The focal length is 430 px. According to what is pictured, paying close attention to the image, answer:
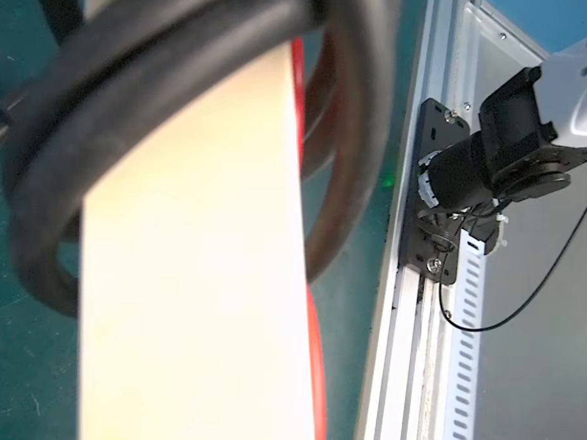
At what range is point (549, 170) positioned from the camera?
0.399 meters

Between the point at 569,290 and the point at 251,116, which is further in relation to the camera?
the point at 569,290

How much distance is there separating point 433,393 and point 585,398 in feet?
0.803

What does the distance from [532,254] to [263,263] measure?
0.598 meters

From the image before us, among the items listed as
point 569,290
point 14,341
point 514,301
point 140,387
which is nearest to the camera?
point 140,387

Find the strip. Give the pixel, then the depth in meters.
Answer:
(192,309), 0.050 meters

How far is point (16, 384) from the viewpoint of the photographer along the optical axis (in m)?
0.239

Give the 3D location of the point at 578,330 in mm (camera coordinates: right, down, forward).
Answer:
(338, 129, 590)

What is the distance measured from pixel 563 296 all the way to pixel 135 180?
0.646 m

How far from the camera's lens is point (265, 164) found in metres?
0.056

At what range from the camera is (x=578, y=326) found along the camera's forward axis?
0.592 m

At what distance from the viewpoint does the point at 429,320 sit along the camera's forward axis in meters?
0.457

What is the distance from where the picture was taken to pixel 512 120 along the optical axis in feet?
1.338

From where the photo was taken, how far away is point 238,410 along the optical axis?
0.050 metres

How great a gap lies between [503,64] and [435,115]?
7.19 inches

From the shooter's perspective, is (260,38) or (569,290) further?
(569,290)

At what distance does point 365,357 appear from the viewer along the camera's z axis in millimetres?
402

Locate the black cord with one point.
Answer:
[173, 13]

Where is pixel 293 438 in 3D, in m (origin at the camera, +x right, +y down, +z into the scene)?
(0.000, 0.025, 0.051)
